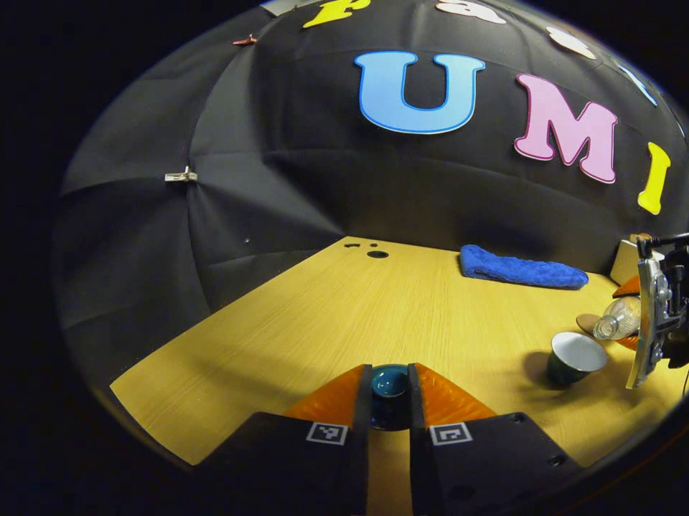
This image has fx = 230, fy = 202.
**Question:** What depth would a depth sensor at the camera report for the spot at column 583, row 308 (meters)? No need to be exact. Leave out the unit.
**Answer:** 0.27

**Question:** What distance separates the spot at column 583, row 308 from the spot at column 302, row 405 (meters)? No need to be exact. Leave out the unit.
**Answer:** 0.54

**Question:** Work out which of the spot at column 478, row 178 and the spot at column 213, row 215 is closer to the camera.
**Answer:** spot at column 478, row 178

